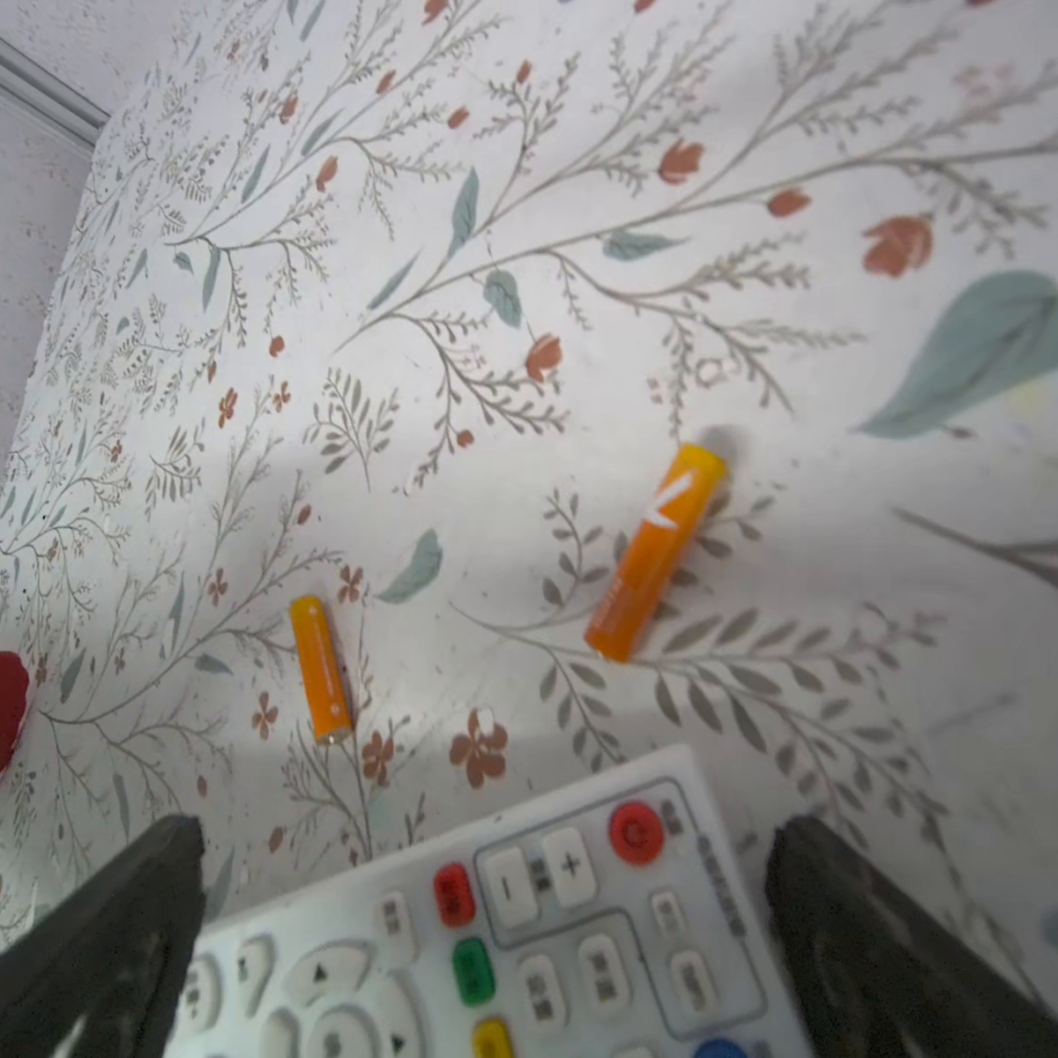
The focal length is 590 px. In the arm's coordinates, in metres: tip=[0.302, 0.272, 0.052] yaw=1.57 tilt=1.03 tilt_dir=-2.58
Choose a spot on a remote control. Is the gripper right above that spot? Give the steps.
Remote control: at (558, 931)
Spot straight below the gripper: (508, 845)
Offset right in the picture ≈ 0.007 m
Offset up in the picture ≈ -0.012 m
Picture right, in the arm's axes = (cos(yaw), sin(yaw)) = (cos(1.57), sin(1.57)) = (0.001, 1.000)
Picture up, in the arm's axes = (-sin(yaw), cos(yaw)) = (-1.000, 0.001)
Move = offset right × picture right + offset up × picture up = 0.007 × (0.001, 1.000) + (-0.012) × (-1.000, 0.001) = (0.012, 0.007) m
Goal = tip + move = (0.302, 0.272) + (0.012, 0.007) = (0.314, 0.279) m
Distance to move = √(0.012² + 0.007²) = 0.014 m
Lined up (within 0.02 m)? 0.014 < 0.02, so yes
